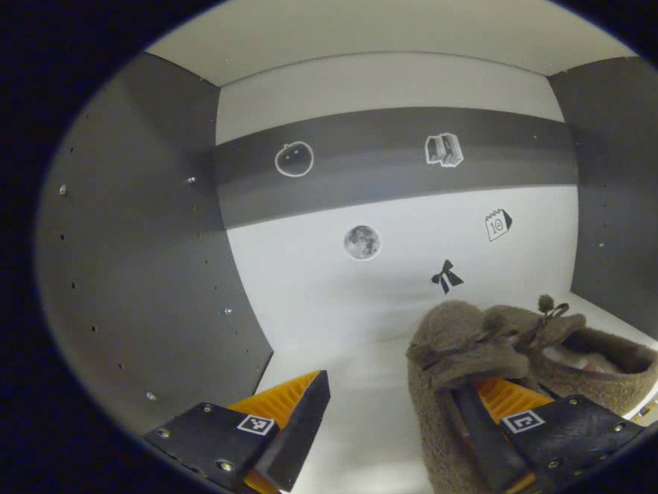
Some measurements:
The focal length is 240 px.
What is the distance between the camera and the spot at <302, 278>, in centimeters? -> 27.5 centimeters
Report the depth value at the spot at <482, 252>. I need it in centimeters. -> 23.7 centimeters
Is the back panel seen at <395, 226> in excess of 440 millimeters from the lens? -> nope
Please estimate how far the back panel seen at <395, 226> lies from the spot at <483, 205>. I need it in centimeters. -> 10.8 centimeters
